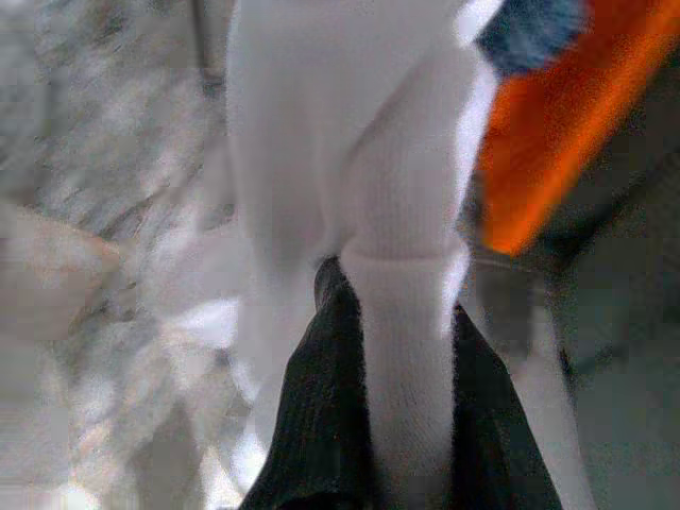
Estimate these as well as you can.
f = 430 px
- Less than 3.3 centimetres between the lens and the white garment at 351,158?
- no
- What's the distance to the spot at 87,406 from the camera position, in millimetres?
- 655 millimetres
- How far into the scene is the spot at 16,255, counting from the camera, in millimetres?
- 767 millimetres
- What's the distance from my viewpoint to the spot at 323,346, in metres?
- 0.065 metres
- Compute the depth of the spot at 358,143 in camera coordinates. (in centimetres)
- 6.3 centimetres
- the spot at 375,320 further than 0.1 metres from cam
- no
